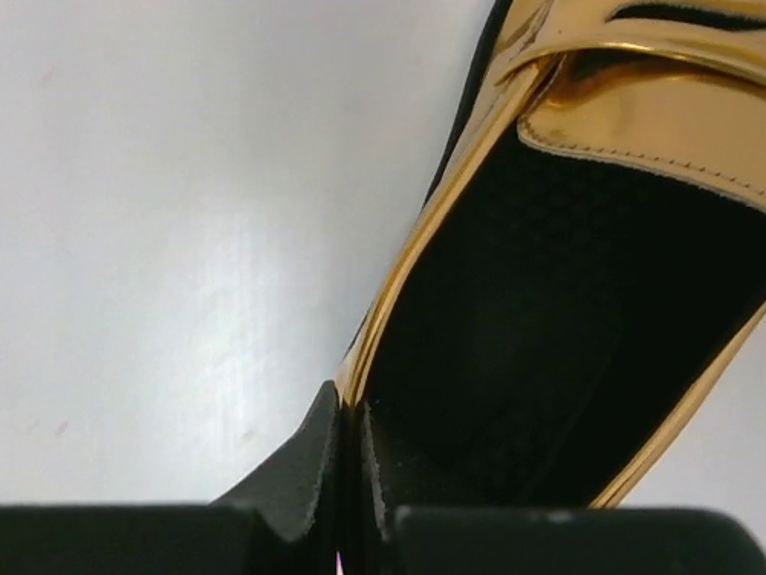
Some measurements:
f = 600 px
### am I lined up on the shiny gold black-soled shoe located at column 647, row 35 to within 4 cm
No.

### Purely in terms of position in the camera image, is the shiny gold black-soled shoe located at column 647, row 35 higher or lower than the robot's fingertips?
Higher.

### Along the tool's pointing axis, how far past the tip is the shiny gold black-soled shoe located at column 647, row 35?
5.2 cm.

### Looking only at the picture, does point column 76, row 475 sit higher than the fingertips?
No.

